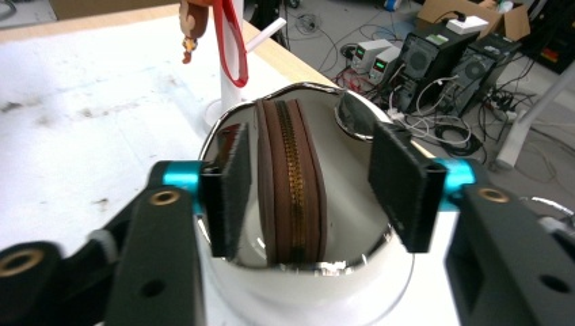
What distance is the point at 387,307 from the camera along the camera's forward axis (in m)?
0.196

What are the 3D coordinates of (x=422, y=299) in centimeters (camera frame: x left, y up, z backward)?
(-9.9, -10.0, -21.4)

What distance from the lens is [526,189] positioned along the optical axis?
1.210 metres

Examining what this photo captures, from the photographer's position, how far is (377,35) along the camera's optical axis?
6.922 feet

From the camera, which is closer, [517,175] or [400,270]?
[400,270]

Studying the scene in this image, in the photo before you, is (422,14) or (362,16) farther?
(362,16)

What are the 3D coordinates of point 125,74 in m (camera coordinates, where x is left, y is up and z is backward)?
(0.197, 0.108, -0.357)

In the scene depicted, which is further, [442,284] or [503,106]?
[503,106]

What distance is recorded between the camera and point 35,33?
39.7cm

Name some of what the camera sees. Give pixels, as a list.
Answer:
- shiny bowl (353, 113)

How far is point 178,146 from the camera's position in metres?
0.288

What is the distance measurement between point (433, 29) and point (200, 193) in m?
1.559

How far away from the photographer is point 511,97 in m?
1.569

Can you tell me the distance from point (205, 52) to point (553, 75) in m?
2.528

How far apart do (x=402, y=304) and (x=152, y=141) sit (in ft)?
0.847

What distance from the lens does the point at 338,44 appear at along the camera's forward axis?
1.945 m

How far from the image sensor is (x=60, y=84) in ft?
1.079

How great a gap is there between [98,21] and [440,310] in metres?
0.557
